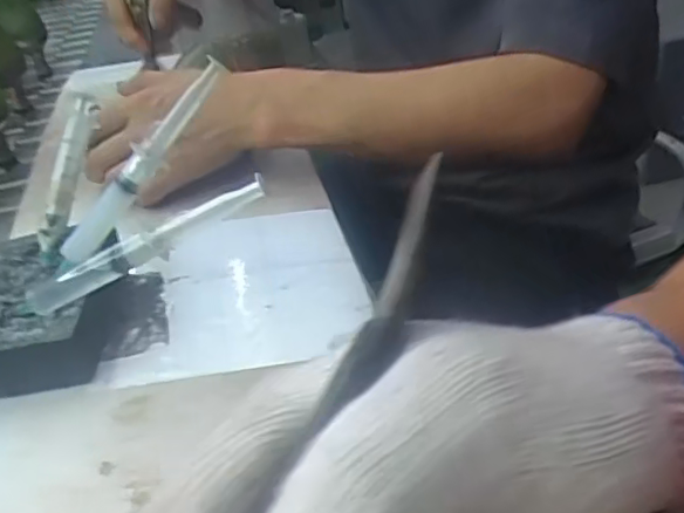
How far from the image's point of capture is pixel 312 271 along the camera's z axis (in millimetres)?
466

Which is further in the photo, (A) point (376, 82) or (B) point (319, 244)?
(A) point (376, 82)

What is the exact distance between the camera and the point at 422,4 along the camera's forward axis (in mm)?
694

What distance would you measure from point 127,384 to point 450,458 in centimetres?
30.1

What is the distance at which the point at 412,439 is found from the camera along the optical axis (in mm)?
123

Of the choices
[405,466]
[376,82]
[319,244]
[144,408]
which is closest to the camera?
[405,466]

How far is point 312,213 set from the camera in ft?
1.727

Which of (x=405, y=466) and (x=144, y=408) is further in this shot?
(x=144, y=408)

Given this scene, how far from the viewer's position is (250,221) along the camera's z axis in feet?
1.714

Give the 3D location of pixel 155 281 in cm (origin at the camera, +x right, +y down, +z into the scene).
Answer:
(-12.5, 1.7, 47.0)

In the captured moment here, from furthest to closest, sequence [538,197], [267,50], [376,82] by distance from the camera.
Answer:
[538,197] → [267,50] → [376,82]

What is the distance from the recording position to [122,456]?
1.131 ft

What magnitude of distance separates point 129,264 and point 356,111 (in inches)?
9.31

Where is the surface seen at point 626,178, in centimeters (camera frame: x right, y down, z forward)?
(31.6, -8.7, 78.3)

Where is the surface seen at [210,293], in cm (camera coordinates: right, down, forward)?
(-8.5, 2.4, 45.6)

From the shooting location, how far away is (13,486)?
335mm

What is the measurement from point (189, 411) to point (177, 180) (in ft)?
0.853

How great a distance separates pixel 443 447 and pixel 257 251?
37.3 centimetres

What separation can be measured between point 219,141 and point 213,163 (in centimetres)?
2.4

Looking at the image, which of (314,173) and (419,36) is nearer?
(314,173)

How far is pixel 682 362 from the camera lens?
0.193 m

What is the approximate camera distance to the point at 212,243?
1.617 ft

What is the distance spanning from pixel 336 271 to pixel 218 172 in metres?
0.161
